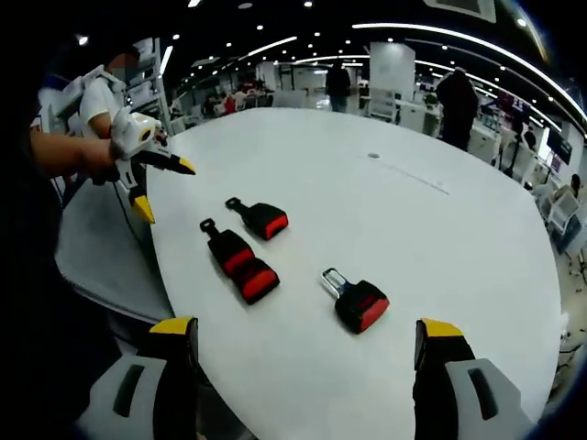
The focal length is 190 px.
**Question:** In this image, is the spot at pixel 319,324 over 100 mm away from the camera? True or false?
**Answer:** true

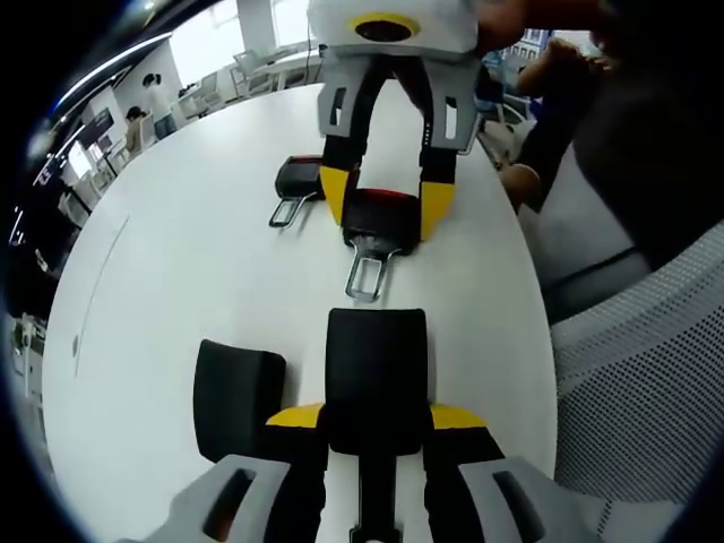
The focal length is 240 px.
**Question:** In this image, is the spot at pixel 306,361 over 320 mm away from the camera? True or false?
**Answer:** false

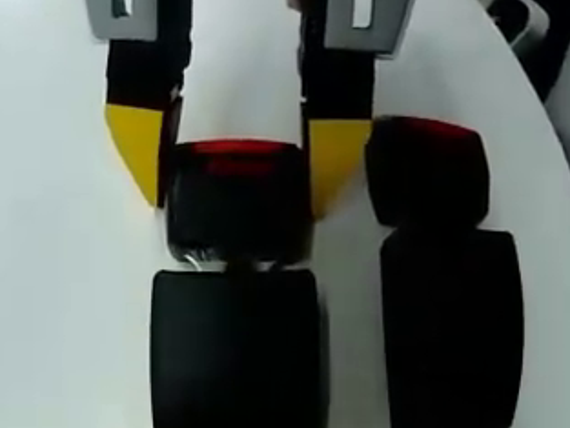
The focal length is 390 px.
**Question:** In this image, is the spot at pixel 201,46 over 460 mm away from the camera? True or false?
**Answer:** false

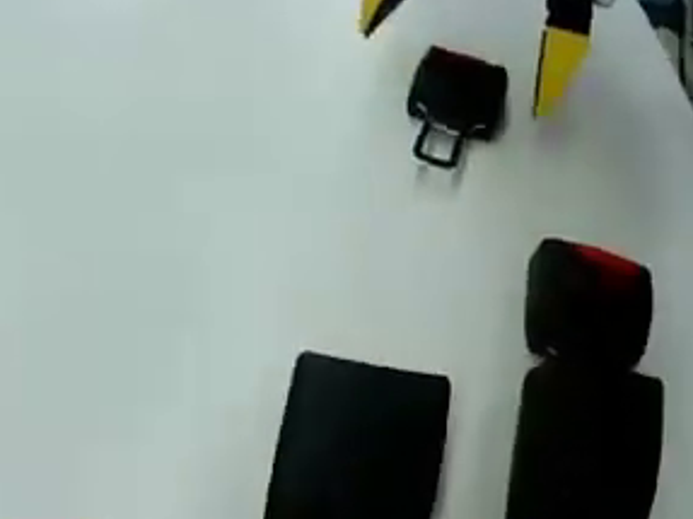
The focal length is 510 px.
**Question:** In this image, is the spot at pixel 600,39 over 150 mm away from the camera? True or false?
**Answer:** true

